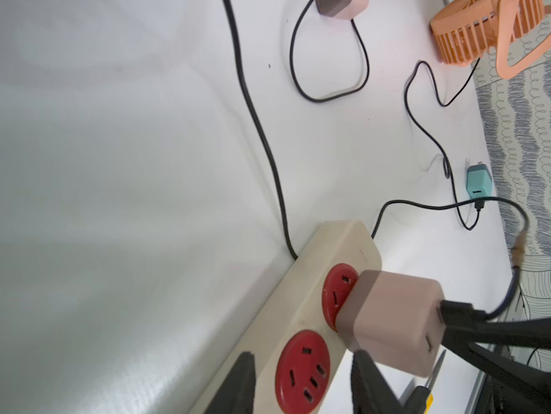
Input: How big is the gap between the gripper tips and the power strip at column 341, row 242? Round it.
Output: 8 centimetres, roughly.
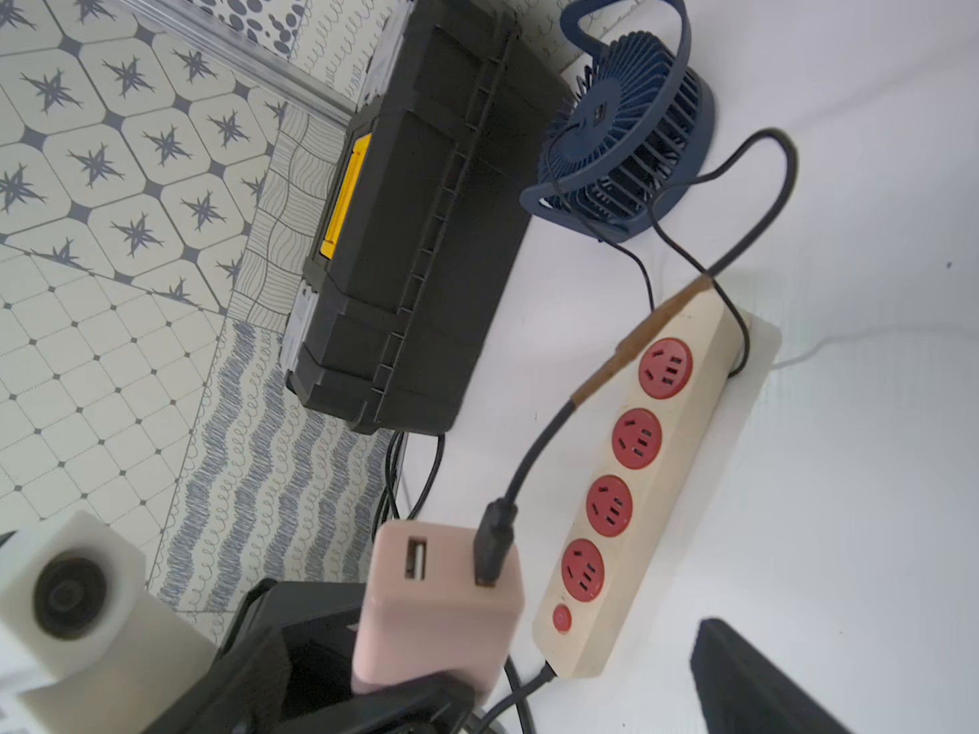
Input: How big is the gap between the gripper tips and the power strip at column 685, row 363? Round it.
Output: 22 centimetres, roughly.
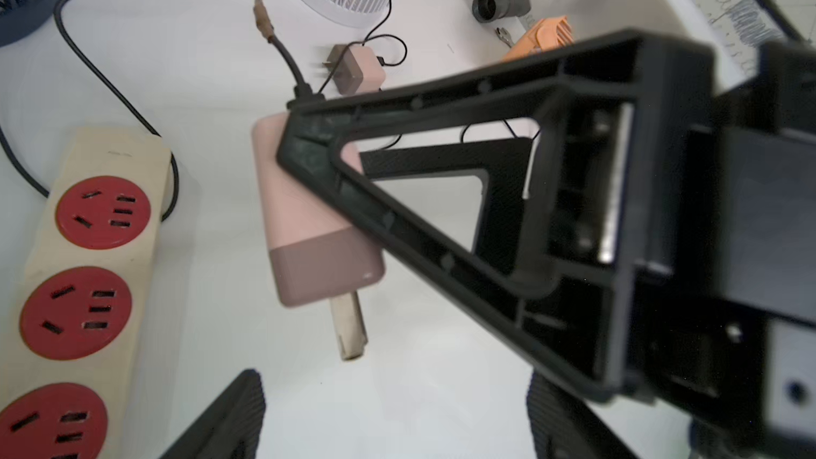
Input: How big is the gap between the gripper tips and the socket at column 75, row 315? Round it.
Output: 15 centimetres, roughly.
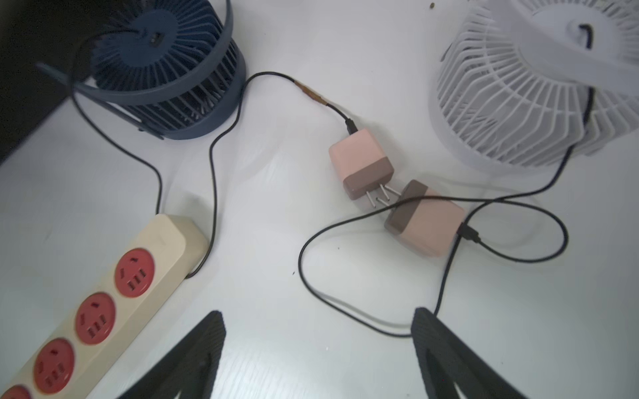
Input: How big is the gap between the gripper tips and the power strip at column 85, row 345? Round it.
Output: 22 centimetres, roughly.
